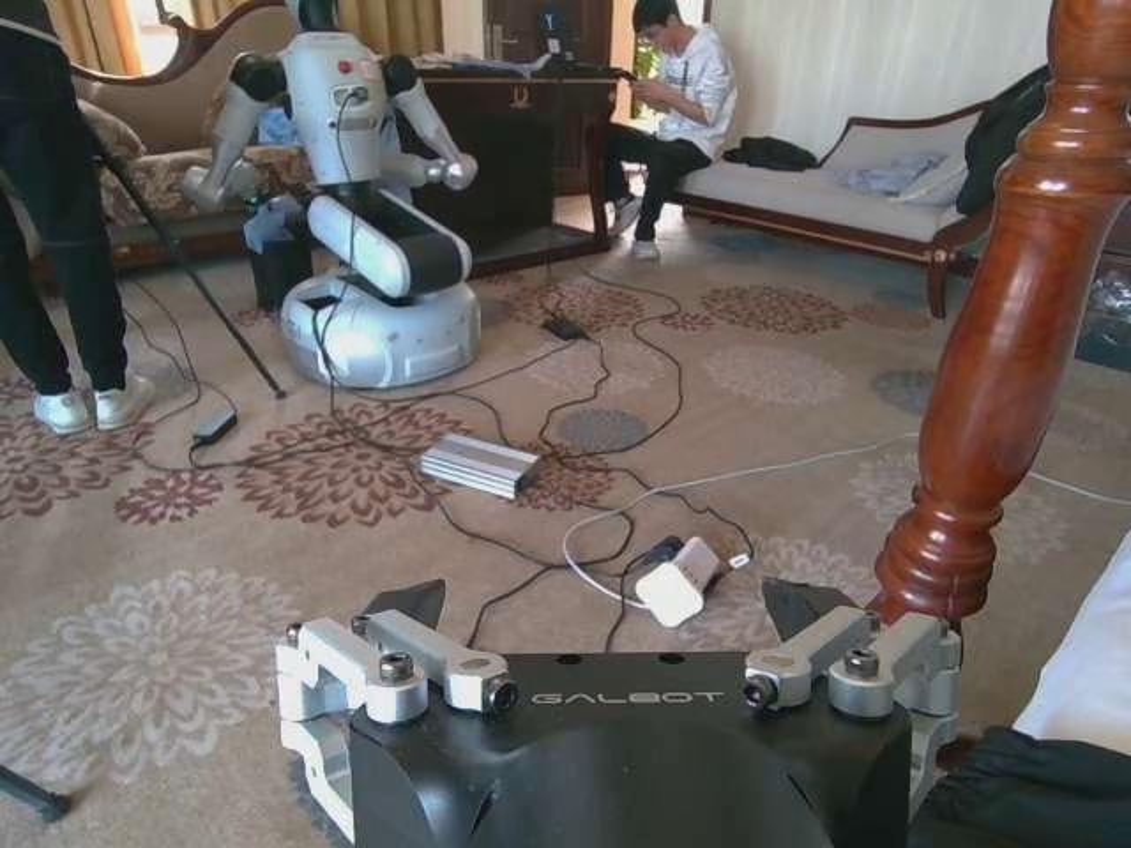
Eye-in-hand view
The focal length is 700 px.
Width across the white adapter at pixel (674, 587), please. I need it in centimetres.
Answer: Roughly 9.6cm.
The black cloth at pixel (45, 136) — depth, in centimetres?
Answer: Maybe 140.2cm.
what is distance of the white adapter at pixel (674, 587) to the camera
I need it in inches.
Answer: About 47.7in from the camera.
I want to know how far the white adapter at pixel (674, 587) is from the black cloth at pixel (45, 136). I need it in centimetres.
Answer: approx 153.3cm
